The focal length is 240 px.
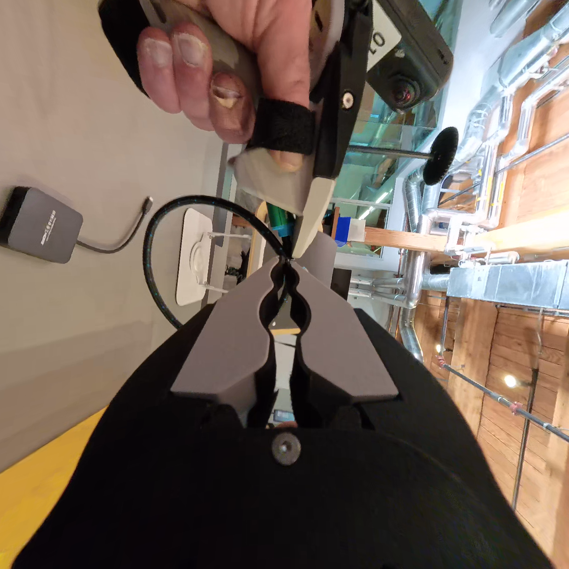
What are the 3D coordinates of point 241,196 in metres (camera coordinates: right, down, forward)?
(-0.575, -1.176, 3.205)

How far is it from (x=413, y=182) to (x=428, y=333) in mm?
2522

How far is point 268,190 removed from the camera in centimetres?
14.3

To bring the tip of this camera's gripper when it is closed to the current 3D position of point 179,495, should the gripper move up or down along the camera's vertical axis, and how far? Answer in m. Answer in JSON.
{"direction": "down", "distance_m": 0.053}

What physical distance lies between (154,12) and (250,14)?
0.152ft

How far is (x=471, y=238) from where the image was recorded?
2.743 metres

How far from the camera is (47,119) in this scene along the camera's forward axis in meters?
0.238

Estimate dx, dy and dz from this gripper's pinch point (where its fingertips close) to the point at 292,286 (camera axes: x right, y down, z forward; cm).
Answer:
(0.4, 1.6, -2.4)

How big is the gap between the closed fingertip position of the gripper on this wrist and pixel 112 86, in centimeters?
36.0

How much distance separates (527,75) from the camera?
90.70 inches

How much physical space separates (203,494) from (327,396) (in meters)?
0.037

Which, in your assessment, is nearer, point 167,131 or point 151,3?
point 151,3

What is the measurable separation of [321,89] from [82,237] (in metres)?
0.319

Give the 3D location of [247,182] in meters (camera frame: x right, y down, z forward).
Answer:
(-0.021, -0.060, 0.140)

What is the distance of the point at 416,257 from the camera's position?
3.190 metres

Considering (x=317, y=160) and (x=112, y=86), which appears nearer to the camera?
(x=317, y=160)

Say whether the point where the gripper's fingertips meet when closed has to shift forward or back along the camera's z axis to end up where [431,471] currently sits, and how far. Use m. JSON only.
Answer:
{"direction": "back", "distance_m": 0.106}

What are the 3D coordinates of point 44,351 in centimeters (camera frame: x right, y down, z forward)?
(-26.8, 7.5, 26.6)

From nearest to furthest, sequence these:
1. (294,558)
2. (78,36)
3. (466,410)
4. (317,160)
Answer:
1. (294,558)
2. (317,160)
3. (78,36)
4. (466,410)

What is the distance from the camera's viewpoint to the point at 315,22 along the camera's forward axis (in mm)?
135

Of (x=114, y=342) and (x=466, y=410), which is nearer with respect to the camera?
(x=114, y=342)

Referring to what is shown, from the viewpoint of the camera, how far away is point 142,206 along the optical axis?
0.393 meters

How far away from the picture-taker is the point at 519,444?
2.470 metres

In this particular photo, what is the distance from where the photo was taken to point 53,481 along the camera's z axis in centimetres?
22.8

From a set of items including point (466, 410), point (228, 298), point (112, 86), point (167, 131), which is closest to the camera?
point (228, 298)

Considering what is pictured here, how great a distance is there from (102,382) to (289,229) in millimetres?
387

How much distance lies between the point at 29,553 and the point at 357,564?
5.4 centimetres
